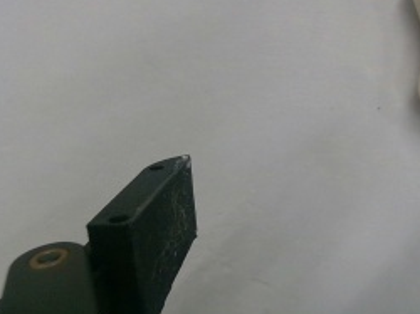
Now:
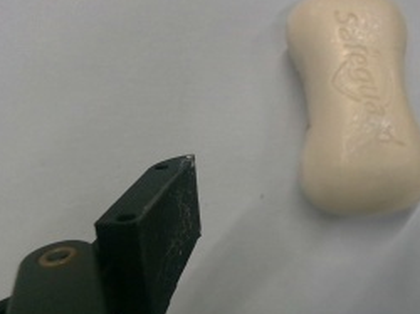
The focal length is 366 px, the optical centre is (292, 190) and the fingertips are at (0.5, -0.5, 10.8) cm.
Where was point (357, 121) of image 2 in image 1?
out of view
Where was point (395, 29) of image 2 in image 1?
out of view
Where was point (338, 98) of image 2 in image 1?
out of view
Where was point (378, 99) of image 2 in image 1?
out of view
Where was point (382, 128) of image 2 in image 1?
out of view
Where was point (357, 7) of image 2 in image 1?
out of view
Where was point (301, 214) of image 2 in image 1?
[411, 127]
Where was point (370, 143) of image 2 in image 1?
out of view
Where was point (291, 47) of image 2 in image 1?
out of view
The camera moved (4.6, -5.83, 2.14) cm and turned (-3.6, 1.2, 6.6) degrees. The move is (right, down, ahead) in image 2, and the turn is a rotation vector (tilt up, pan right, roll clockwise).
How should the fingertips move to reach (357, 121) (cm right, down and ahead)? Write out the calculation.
Match in image 1: out of view, so can't triangulate
Depth by eye ≈ 13.3 cm
Right of the camera = (x − centre x) × depth ÷ focal length = (357 − 292) × 13.3 ÷ 366 = 2.4 cm
Down from the camera = (y − centre y) × depth ÷ focal length = (121 − 190) × 13.3 ÷ 366 = -2.5 cm
Offset = (right, down, depth) − fingertips = (2.4, -2.5, 13.3) − (0.5, -0.5, 10.8) = (1.9, -2.0, 2.5) cm
Between the fingers? no
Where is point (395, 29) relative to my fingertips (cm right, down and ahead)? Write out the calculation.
Match in image 1: out of view, so can't triangulate
Depth by eye ≈ 14.5 cm
Right of the camera = (x − centre x) × depth ÷ focal length = (395 − 292) × 14.5 ÷ 366 = 4.1 cm
Down from the camera = (y − centre y) × depth ÷ focal length = (29 − 190) × 14.5 ÷ 366 = -6.4 cm
Offset = (right, down, depth) − fingertips = (4.1, -6.4, 14.5) − (0.5, -0.5, 10.8) = (3.6, -5.9, 3.7) cm
Between the fingers? no
